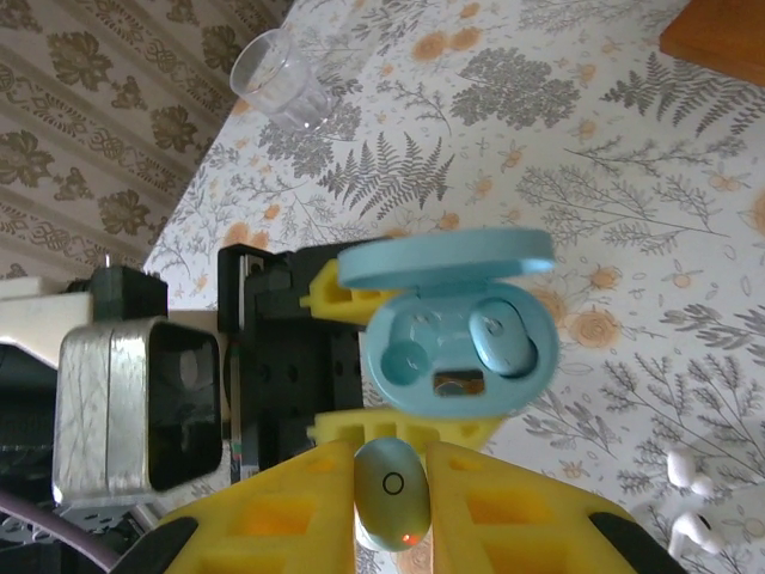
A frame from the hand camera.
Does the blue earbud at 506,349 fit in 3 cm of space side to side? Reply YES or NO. YES
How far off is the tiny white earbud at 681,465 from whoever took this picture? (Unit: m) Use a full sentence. The tiny white earbud at 681,465 sits 0.268 m from the camera.
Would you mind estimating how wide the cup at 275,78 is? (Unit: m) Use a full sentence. To fit around the cup at 275,78, the fingers should spread 0.077 m.
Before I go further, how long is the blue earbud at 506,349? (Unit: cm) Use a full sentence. Lengthwise, the blue earbud at 506,349 comes in at around 2.4 cm.
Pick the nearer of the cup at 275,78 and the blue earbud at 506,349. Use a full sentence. Out of the cup at 275,78 and the blue earbud at 506,349, closest to the camera is the blue earbud.
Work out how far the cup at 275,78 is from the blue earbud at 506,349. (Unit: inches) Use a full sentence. The distance of the cup at 275,78 from the blue earbud at 506,349 is about 18.0 in.
